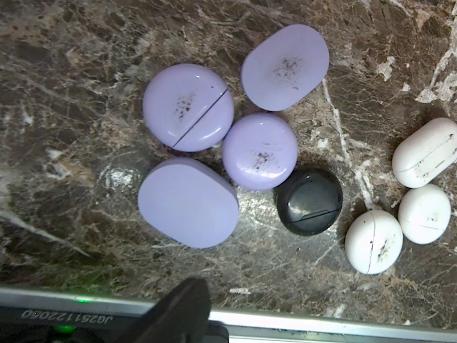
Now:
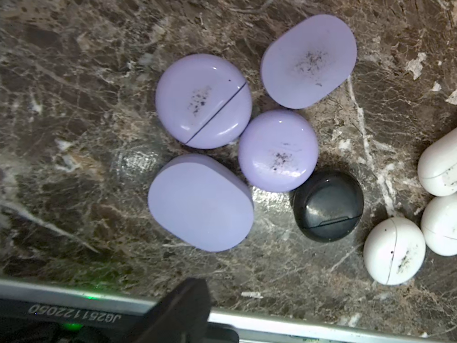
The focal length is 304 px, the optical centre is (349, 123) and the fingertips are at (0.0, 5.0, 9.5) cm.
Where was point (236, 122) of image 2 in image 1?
[219, 126]
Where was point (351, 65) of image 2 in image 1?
[325, 69]
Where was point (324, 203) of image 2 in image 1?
[305, 199]
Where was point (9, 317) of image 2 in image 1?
[2, 323]
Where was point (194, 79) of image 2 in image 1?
[178, 87]
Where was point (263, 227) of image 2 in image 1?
[248, 225]
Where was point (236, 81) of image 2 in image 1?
[218, 88]
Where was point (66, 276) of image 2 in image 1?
[58, 280]
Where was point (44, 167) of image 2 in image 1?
[36, 176]
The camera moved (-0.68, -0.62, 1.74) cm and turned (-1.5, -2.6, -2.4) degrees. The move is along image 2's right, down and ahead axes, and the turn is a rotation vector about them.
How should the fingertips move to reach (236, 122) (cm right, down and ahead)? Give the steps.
Same point in image 1: (219, 126)
Lens distortion: small
Without the rotation = (219, 126) rotated by (1.5, 2.6, 2.4) degrees = (235, 113)
Parallax in y = 113 - 122 = -9 px, too small to triangulate
Depth by eye ~ 17.1 cm
Right of the camera = (x - centre x) * depth / focal length = (236 - 349) * 17.1 / 304 = -6.4 cm
Down from the camera = (y - centre y) * depth / focal length = (122 - 123) * 17.1 / 304 = -0.1 cm
From the fingertips = (right, down, depth) - fingertips = (-6.4, -0.1, 17.1) - (0.0, 5.0, 9.5) = (-6.4, -5.1, 7.6) cm
Between the fingers? no
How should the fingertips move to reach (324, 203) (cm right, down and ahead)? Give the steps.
Same point in image 1: (305, 199)
Lens distortion: small, but non-square pixels can throw off triangulation
Depth by eye ~ 19.9 cm
Right of the camera ~ -1.7 cm
Down from the camera ~ 4.9 cm
From the fingertips = (right, down, depth) - fingertips = (-1.7, 4.9, 19.9) - (0.0, 5.0, 9.5) = (-1.7, -0.1, 10.4) cm
Between the fingers? no
